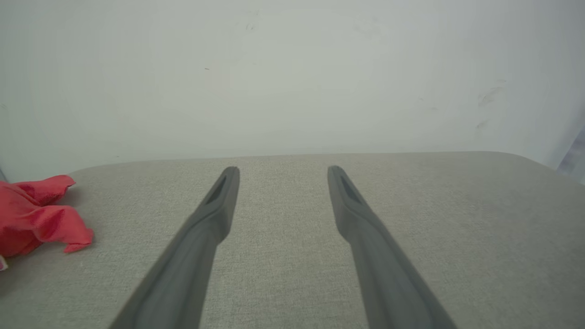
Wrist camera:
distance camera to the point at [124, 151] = 591 millimeters
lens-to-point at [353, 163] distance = 450 millimeters
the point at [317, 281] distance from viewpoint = 223 millimeters
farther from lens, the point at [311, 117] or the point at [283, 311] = The point at [311, 117]
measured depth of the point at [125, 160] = 602 millimeters
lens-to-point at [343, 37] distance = 544 millimeters
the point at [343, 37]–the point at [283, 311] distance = 572 millimeters
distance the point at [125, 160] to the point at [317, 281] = 620 millimeters
